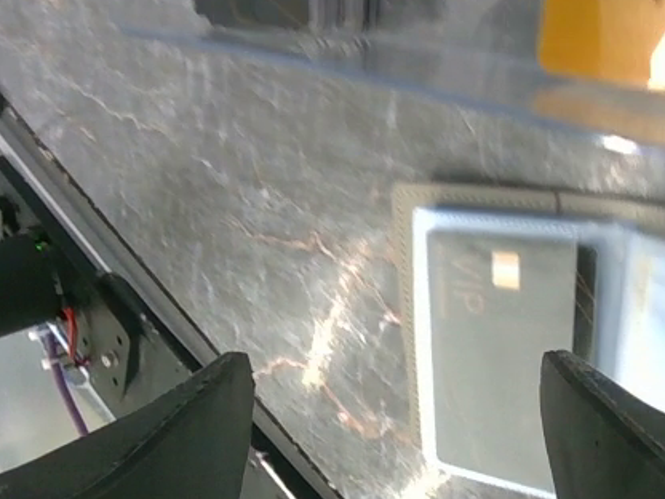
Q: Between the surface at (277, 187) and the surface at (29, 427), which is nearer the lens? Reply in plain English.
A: Of the surface at (29, 427) and the surface at (277, 187), the one in front from the camera's view is the surface at (277, 187).
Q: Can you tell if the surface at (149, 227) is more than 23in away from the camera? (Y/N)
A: N
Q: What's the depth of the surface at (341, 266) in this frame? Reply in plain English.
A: In this image, the depth of the surface at (341, 266) is roughly 11.2in.
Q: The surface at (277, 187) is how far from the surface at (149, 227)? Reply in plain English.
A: The segment joining the surface at (149, 227) and the surface at (277, 187) has a length of 4.9in.
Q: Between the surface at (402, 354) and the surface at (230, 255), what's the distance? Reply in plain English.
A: Straight-line distance, the surface at (402, 354) to the surface at (230, 255): 4.4in.
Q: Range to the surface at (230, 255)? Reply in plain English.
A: The depth of the surface at (230, 255) is 13.6in.
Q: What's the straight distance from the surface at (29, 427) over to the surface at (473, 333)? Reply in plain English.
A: distance from the surface at (29, 427) to the surface at (473, 333) is roughly 23.5in
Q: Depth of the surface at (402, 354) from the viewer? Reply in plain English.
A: The surface at (402, 354) sits 10.7in from the camera.
